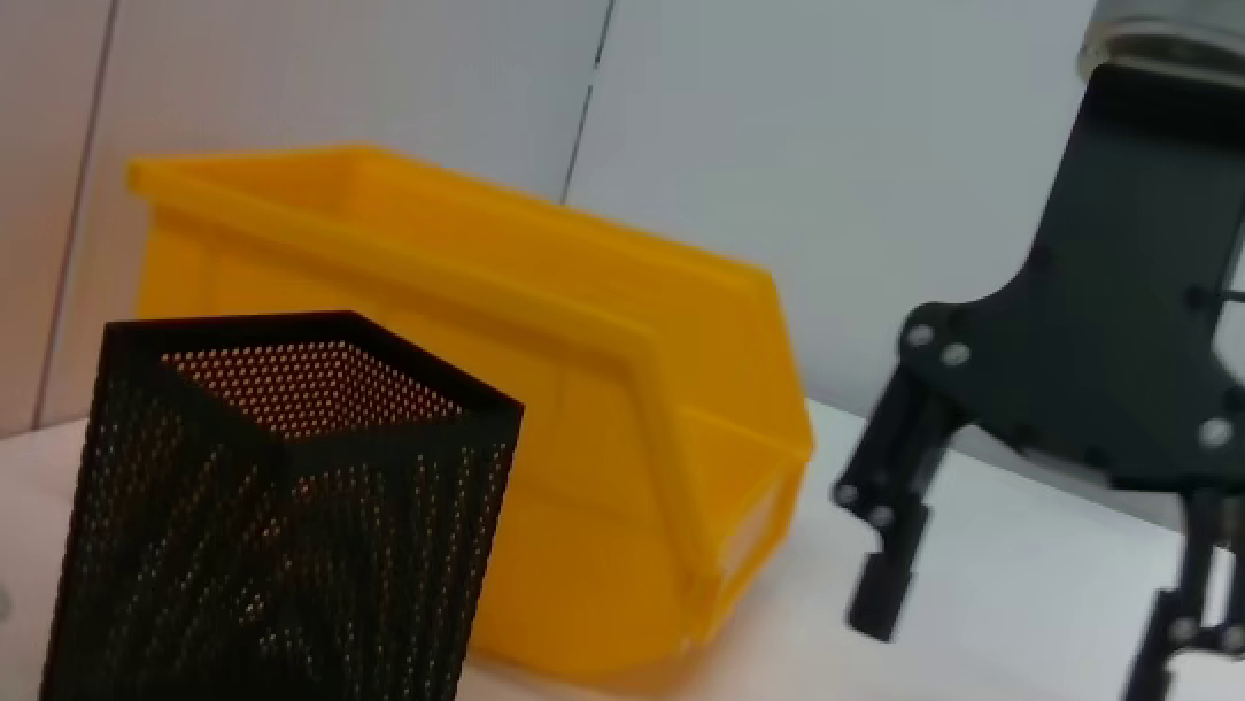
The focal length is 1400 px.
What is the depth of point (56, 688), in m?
0.34
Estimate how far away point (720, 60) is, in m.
0.87
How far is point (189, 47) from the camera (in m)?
0.54
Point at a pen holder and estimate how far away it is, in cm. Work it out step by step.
Pixel: (274, 552)
Edge pixels: (73, 512), (480, 585)
Size in pixels = sqrt((480 - 73)^2 + (585 - 512)^2) = 413 px
Physical size: about 9.6 cm
Distance from the camera = focal length * physical size / size in pixels = 1400 * 9.6 / 413 = 32.5 cm
